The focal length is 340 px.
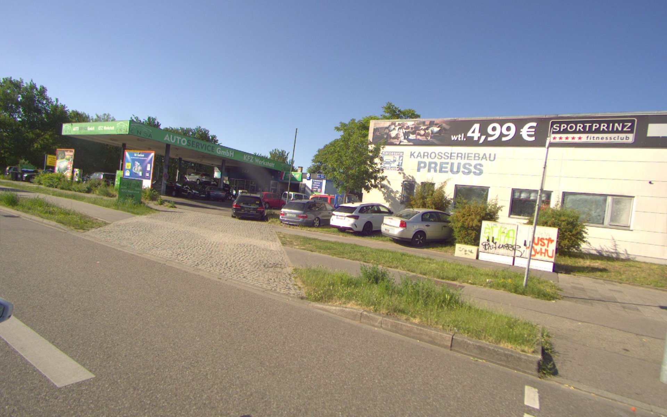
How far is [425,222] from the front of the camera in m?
14.1

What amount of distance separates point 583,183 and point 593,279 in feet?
20.3

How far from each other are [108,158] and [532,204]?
58.8 meters

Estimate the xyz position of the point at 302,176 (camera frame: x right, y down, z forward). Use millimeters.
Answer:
(-3976, -4810, 41583)

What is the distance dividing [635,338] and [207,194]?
32612 millimetres

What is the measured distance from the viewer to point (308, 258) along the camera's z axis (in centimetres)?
975

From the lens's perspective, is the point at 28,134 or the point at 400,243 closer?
the point at 400,243

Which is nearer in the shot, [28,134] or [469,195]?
[469,195]

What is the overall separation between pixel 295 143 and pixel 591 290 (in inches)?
710

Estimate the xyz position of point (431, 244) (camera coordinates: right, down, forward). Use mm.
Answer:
(4151, 1086, 14678)

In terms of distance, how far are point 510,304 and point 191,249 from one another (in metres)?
8.10

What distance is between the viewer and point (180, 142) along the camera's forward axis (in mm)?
31307

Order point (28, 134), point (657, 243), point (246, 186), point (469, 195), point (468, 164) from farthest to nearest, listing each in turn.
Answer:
point (28, 134)
point (246, 186)
point (469, 195)
point (468, 164)
point (657, 243)

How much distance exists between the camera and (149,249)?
9.06 metres

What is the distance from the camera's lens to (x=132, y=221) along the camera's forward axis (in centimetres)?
1422

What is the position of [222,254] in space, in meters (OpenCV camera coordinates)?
(-3.01, 0.94, 9.14)

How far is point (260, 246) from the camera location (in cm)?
1100

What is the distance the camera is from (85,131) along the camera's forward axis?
3108cm

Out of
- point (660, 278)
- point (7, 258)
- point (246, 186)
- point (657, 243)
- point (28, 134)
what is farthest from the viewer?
point (28, 134)

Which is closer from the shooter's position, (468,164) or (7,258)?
(7,258)

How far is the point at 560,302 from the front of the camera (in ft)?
24.5

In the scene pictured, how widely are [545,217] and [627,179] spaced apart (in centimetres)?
424

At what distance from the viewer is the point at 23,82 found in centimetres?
4860
